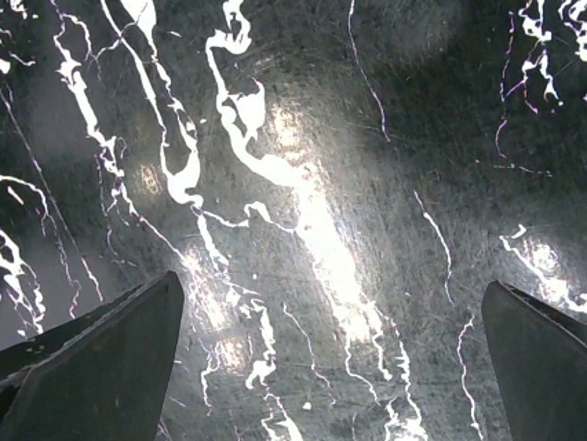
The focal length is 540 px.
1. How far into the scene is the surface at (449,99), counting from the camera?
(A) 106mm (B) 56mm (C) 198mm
C
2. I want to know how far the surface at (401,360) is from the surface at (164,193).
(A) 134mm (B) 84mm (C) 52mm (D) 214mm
A
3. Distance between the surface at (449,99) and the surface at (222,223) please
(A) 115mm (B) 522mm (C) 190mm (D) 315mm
A
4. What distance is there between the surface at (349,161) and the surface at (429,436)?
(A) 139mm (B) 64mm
A
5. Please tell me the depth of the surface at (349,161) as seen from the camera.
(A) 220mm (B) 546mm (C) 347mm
A
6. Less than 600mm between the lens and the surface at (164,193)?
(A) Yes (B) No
A
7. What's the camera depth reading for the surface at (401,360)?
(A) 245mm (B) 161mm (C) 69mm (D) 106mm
A
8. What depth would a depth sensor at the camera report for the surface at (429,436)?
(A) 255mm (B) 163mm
A
